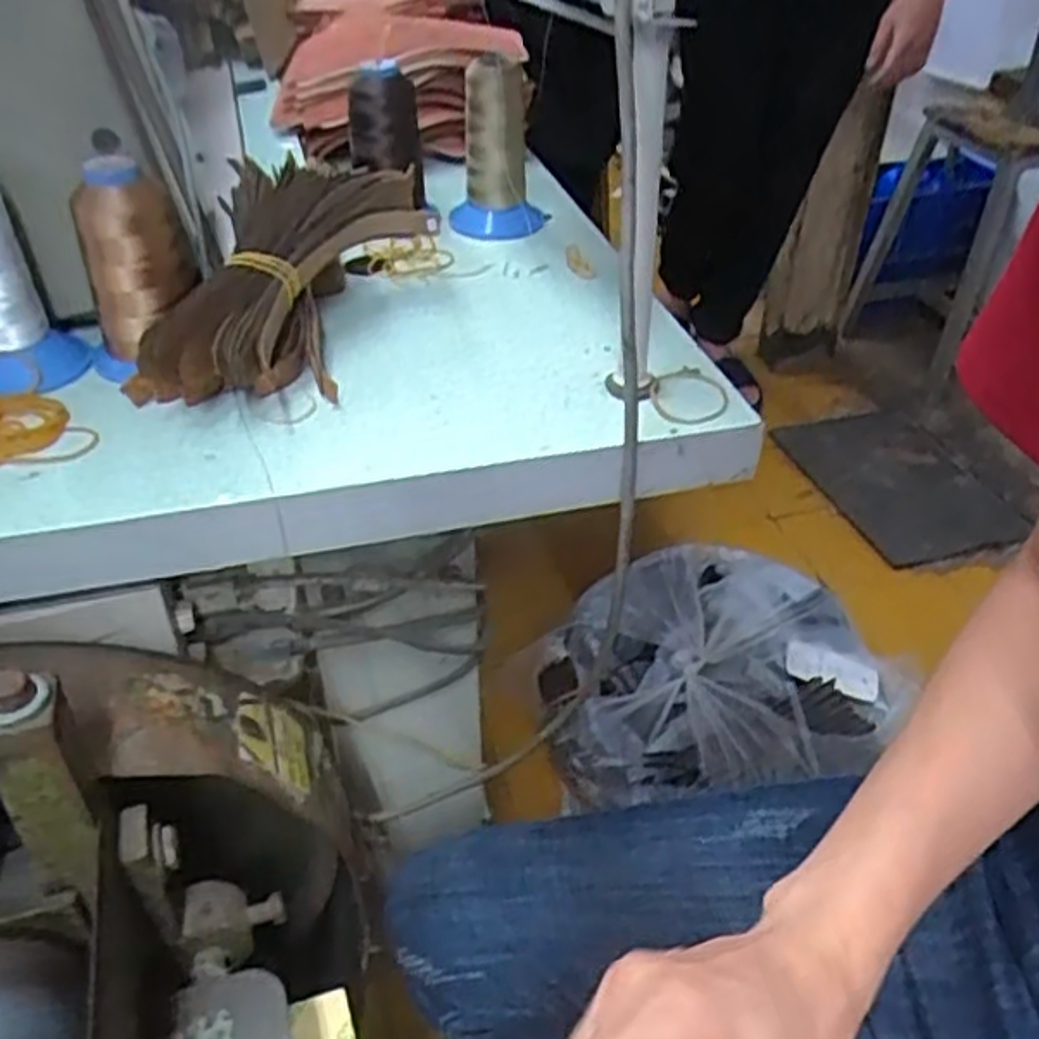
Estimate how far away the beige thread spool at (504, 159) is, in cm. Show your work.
Edges: (516, 62), (497, 241)
Actual size ≈ 13.3 cm
Size in the image = √((516 − 497)² + (241 − 62)²) = 180 px
Focal length ≈ 970 px
Depth = focal length × actual size ÷ size in the image = 970 × 13.3 ÷ 180 = 71.7 cm
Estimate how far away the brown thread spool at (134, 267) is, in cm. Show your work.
Edges: (96, 154), (132, 375)
Actual size ≈ 12.6 cm
Size in the image = √((132 − 96)² + (375 − 154)²) = 224 px
Depth = focal length × actual size ÷ size in the image = 970 × 12.6 ÷ 224 = 54.6 cm
